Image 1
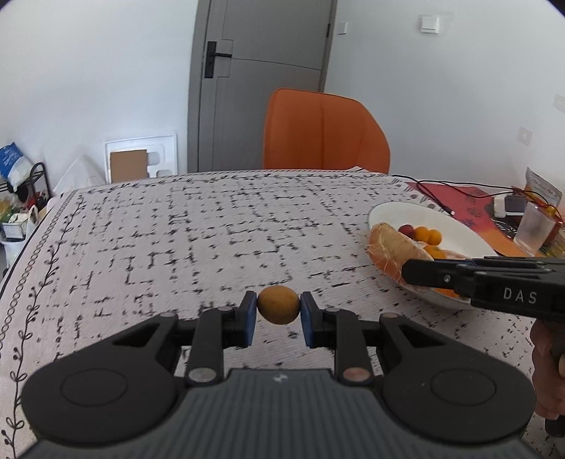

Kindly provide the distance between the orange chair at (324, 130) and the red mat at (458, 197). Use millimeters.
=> About 460 mm.
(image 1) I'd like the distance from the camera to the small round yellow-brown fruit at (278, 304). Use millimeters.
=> About 132 mm.
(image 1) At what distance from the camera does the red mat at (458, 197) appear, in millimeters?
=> About 573 mm.
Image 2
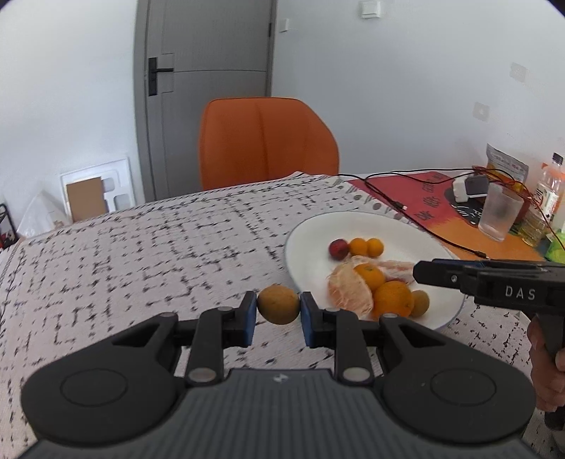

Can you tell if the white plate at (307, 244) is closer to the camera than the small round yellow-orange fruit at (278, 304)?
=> No.
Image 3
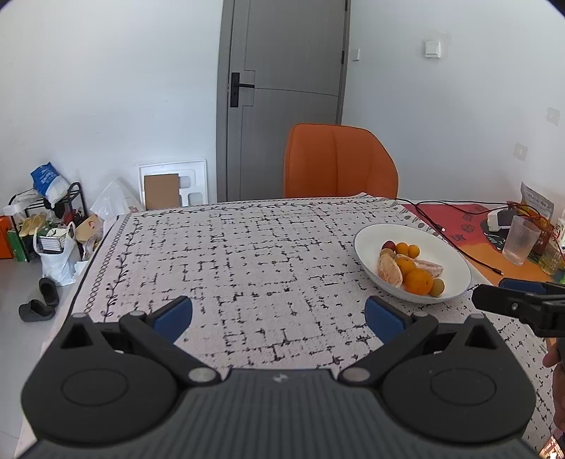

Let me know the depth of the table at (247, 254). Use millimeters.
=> About 405 mm.
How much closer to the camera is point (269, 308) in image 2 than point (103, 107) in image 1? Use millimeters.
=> 1015 mm.
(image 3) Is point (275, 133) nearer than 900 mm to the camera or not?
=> No.
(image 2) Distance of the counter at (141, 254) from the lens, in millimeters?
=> About 296 mm.
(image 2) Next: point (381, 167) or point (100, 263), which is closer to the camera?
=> Point (100, 263).
